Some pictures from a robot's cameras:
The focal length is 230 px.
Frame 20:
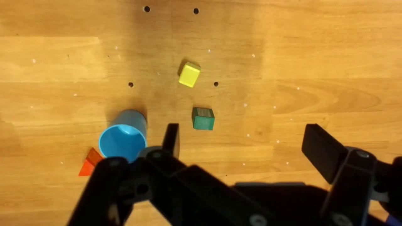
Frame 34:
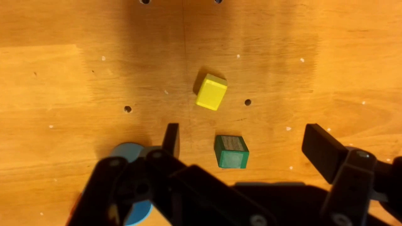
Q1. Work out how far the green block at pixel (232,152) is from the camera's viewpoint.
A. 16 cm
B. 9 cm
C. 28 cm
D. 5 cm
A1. C. 28 cm

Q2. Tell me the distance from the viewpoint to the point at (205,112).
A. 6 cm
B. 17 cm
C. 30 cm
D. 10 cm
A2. C. 30 cm

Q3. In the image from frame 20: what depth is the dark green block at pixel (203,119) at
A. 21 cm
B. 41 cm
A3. B. 41 cm

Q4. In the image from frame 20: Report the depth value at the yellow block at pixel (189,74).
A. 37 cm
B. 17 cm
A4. A. 37 cm

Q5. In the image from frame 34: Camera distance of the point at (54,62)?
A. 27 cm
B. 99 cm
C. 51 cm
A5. A. 27 cm

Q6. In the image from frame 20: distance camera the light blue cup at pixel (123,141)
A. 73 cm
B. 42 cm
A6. B. 42 cm

